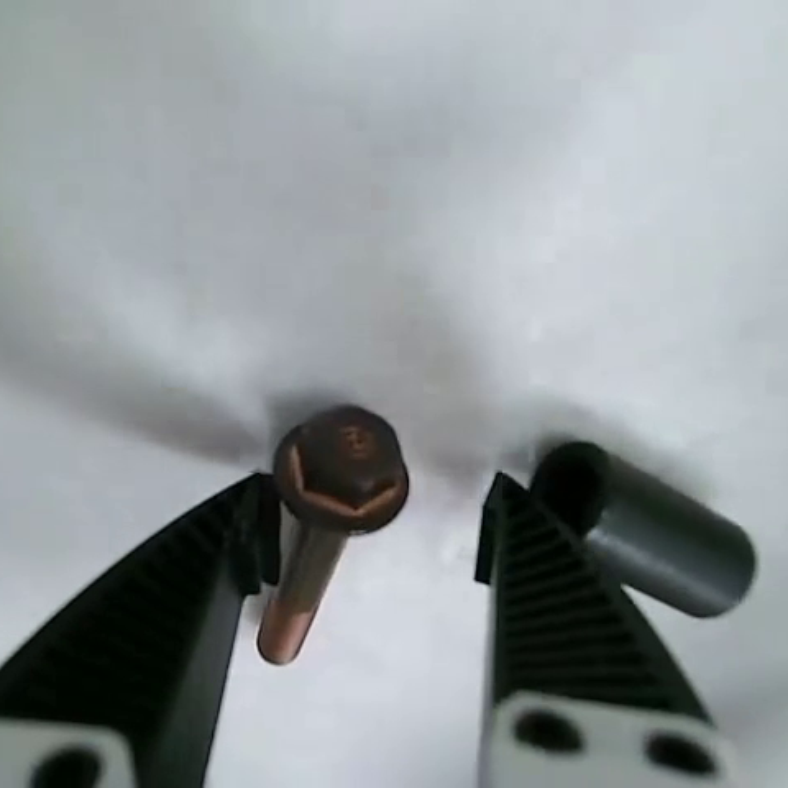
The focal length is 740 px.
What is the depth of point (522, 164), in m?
0.10
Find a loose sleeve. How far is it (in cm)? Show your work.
Location: (647, 526)
Edge pixels: (533, 474), (744, 596)
Size in the image = sqrt((744 - 533)^2 + (596 - 474)^2) = 244 px
Actual size ≈ 4.5 cm
Depth = focal length * actual size / size in the image = 740 * 4.5 / 244 = 13.6 cm
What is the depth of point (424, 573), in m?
0.16
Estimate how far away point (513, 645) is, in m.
0.09
